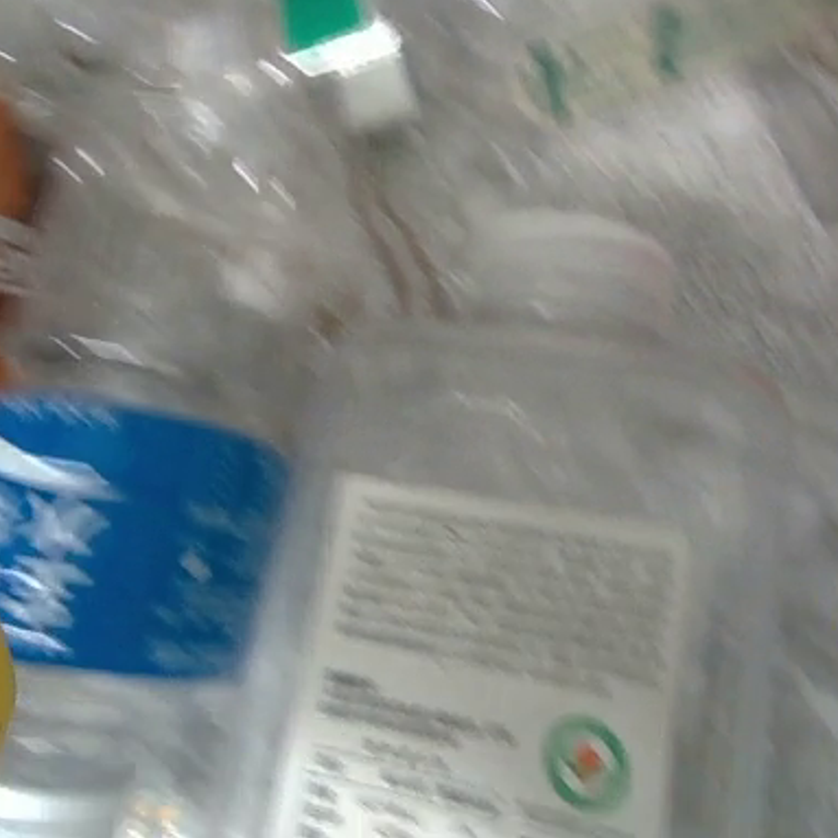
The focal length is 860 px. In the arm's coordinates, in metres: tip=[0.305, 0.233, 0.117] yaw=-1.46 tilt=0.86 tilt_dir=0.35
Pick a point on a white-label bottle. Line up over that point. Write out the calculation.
White-label bottle: pixel (482, 666)
Where the gripper would land: (516, 646)
Offset right in the picture ≈ -0.005 m
Offset up in the picture ≈ -0.003 m
Picture right, in the arm's axes = (cos(yaw), sin(yaw)) = (cos(-1.46), sin(-1.46)) = (0.111, -0.994)
Picture up, in the arm's axes = (-sin(yaw), cos(yaw)) = (0.994, 0.111)
Move = offset right × picture right + offset up × picture up = -0.005 × (0.111, -0.994) + (-0.003) × (0.994, 0.111) = (-0.004, 0.005) m
Goal = tip + move = (0.305, 0.233) + (-0.004, 0.005) = (0.301, 0.238) m
Length of the move = √((-0.004)² + 0.005²) = 0.006 m
Lined up before the move (within 0.02 m)? 0.006 < 0.02, so yes
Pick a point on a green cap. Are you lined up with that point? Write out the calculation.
Green cap: pixel (327, 12)
Where the gripper would land: (516, 646)
Offset right in the picture ≈ -0.033 m
Offset up in the picture ≈ 0.132 m
Picture right, in the arm's axes = (cos(yaw), sin(yaw)) = (cos(-1.46), sin(-1.46)) = (0.111, -0.994)
Picture up, in the arm's axes = (-sin(yaw), cos(yaw)) = (0.994, 0.111)
Move = offset right × picture right + offset up × picture up = -0.033 × (0.111, -0.994) + 0.132 × (0.994, 0.111) = (0.128, 0.047) m
Goal = tip + move = (0.305, 0.233) + (0.128, 0.047) = (0.433, 0.280) m
Length of the move = √(0.128² + 0.047²) = 0.136 m
Lined up (within 0.02 m)? 0.136 ≥ 0.02, so no
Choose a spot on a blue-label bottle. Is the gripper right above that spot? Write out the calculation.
Blue-label bottle: pixel (112, 556)
Where the gripper would land: (516, 646)
Offset right in the picture ≈ -0.068 m
Offset up in the picture ≈ 0.016 m
Picture right, in the arm's axes = (cos(yaw), sin(yaw)) = (cos(-1.46), sin(-1.46)) = (0.111, -0.994)
Picture up, in the arm's axes = (-sin(yaw), cos(yaw)) = (0.994, 0.111)
Move = offset right × picture right + offset up × picture up = -0.068 × (0.111, -0.994) + 0.016 × (0.994, 0.111) = (0.008, 0.069) m
Goal = tip + move = (0.305, 0.233) + (0.008, 0.069) = (0.313, 0.302) m
Length of the move = √(0.008² + 0.069²) = 0.069 m
Lined up (within 0.02 m)? 0.069 ≥ 0.02, so no
